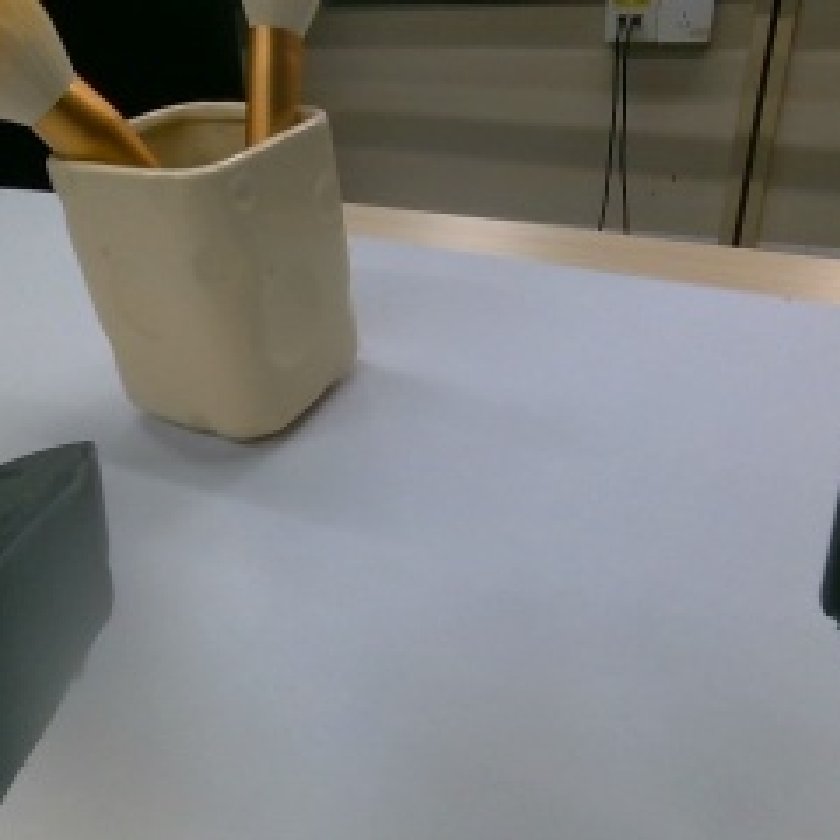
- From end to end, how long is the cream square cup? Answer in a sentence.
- From one end to the other, the cream square cup is roughly 0.139 m.
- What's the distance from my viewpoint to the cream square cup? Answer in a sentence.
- The camera sees the cream square cup at a depth of 0.243 m.
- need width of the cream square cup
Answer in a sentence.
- The real-world width of the cream square cup is close to 0.095 m.
